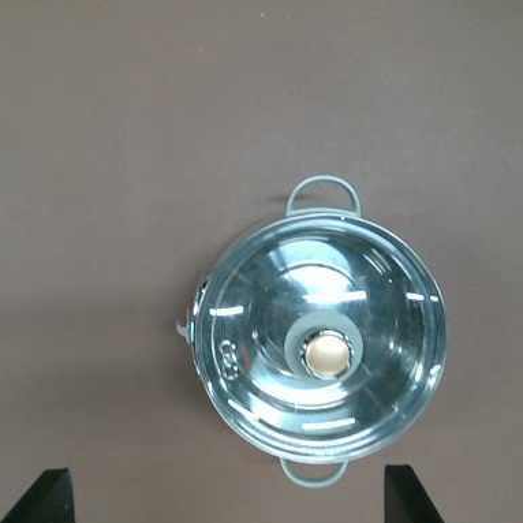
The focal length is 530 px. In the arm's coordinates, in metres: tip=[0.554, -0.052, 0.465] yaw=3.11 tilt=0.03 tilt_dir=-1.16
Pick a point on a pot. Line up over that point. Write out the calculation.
Pot: pixel (313, 332)
Going straight down, the gripper lands at: (256, 302)
Gap right in the image ~ 0.052 m
Gap up in the image ~ -0.010 m
Image right, in the arm's axes = (cos(yaw), sin(yaw)) = (cos(3.11), sin(3.11)) = (-1.000, 0.032)
Image up, in the arm's axes = (-sin(yaw), cos(yaw)) = (-0.032, -1.000)
Move = gap right * image right + gap up * image up = 0.052 * (-1.000, 0.032) + (-0.010) * (-0.032, -1.000) = (-0.052, 0.012) m
Target = tip + move = (0.554, -0.052) + (-0.052, 0.012) = (0.502, -0.040) m
Length of the move = sqrt((-0.052)**2 + 0.012**2) = 0.053 m
Lined up before moving (within 0.02 m)? 0.053 >= 0.02, so no
